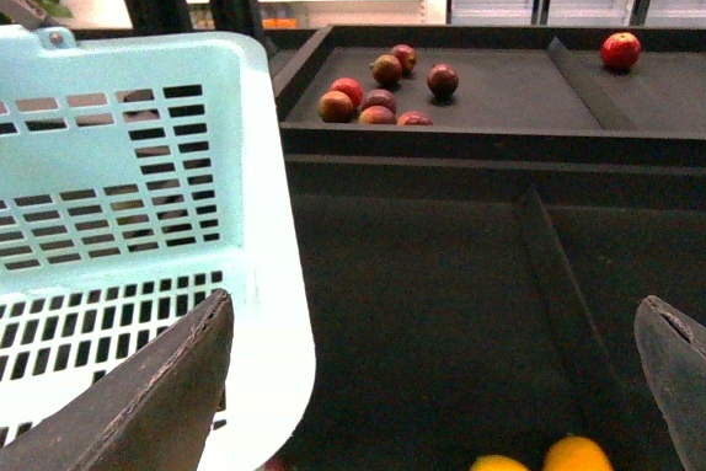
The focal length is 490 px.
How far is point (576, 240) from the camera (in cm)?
75.0
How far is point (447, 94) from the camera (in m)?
1.123
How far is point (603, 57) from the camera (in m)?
1.276
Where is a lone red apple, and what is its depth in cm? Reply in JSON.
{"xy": [622, 49], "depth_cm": 123.5}
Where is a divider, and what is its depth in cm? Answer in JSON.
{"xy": [592, 85], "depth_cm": 110.5}
